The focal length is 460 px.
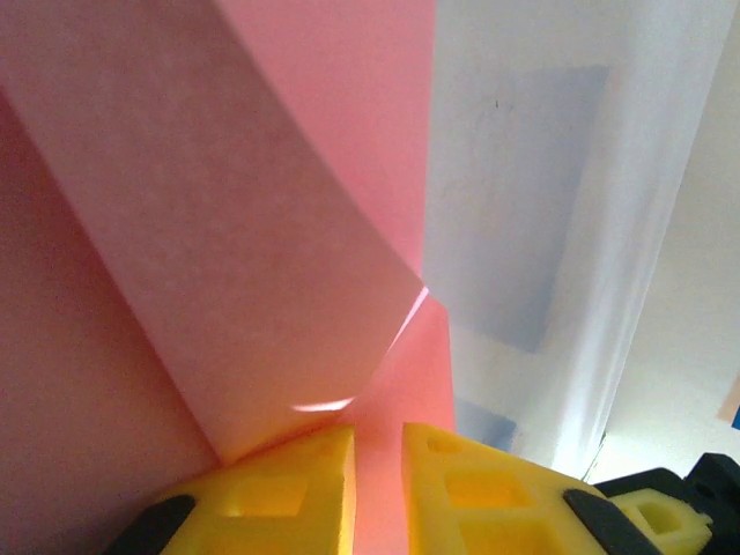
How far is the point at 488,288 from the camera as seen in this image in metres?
0.141

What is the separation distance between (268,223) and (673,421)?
695 mm

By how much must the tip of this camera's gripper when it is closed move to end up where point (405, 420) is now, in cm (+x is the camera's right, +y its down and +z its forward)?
(0.7, 0.0, 1.8)

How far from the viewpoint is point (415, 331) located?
0.107m

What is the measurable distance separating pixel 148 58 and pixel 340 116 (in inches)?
1.21

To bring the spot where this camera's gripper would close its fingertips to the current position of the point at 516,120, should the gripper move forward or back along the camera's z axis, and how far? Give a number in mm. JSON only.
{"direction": "forward", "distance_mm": 30}

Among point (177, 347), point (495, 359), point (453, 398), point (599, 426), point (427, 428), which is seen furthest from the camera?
point (599, 426)

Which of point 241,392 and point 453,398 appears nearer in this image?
point 241,392

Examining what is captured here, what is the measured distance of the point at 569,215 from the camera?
0.190m

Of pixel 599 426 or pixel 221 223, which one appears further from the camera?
pixel 599 426

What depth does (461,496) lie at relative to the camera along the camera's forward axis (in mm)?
71

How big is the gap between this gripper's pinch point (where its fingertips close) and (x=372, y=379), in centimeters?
1.3

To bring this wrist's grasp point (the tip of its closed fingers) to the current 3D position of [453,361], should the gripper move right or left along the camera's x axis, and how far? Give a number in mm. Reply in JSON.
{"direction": "right", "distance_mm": 23}

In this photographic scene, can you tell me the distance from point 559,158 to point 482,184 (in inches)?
2.31

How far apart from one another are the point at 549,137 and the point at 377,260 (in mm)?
91

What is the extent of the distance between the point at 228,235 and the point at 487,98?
0.246 feet

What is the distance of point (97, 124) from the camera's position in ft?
0.147

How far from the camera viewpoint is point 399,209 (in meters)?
0.091

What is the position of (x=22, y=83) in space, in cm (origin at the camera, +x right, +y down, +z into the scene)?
(-3.1, -1.7, 4.0)

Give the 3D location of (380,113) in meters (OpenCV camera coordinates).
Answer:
(0.002, -0.028, 0.079)

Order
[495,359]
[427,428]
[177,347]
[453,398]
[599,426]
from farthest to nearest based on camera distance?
[599,426] > [495,359] > [453,398] > [427,428] > [177,347]

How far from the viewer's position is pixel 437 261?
11.0 centimetres

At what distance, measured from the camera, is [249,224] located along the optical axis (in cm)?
6.4

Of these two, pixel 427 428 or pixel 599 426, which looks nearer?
pixel 427 428

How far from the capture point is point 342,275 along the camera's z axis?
82 millimetres

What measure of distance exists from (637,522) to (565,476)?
0.361 ft

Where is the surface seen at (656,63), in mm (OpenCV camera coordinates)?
(153, -115, 242)
